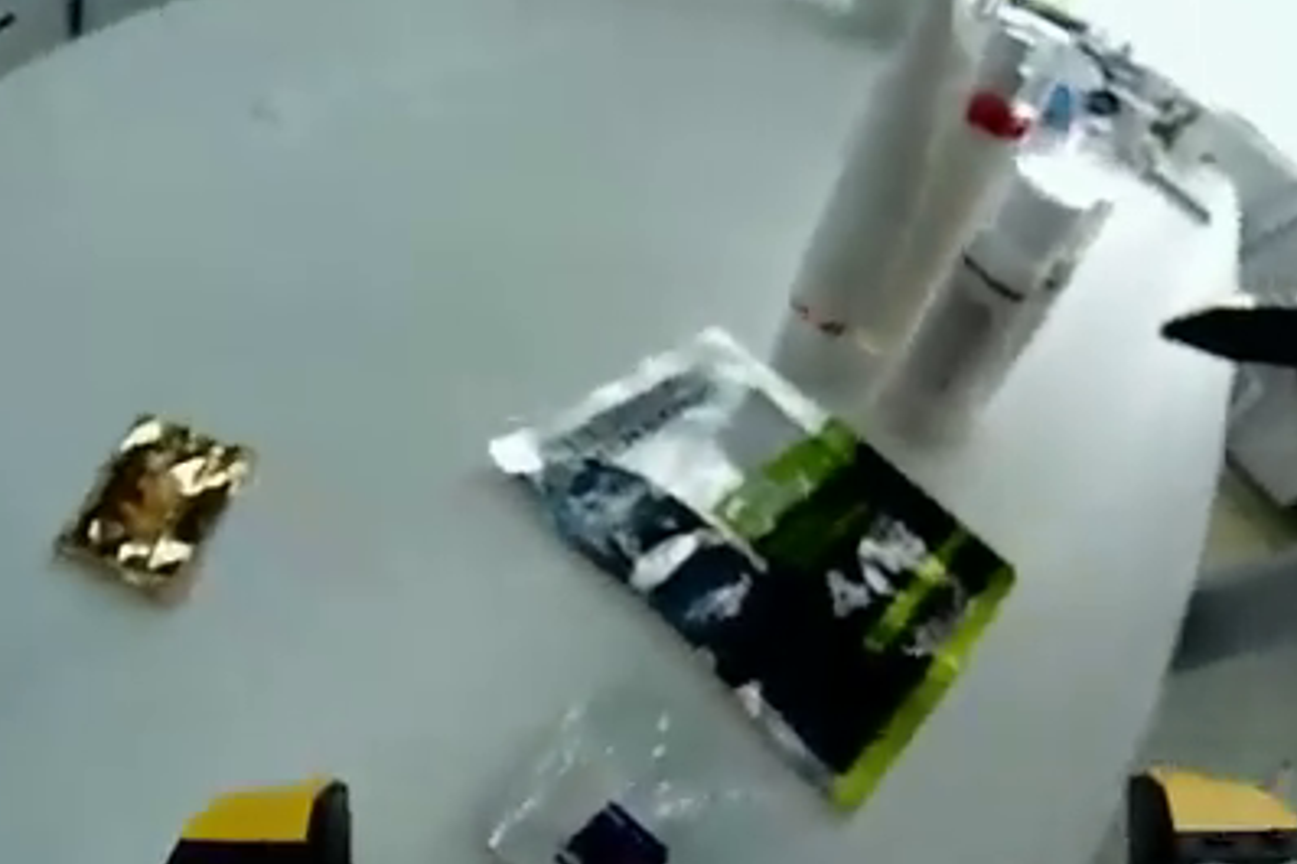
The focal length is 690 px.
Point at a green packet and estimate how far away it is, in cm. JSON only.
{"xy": [800, 562], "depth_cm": 22.1}
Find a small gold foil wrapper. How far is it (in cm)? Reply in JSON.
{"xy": [154, 503], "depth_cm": 17.2}
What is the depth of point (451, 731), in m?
0.165
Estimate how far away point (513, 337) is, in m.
0.256
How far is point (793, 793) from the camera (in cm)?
17.8
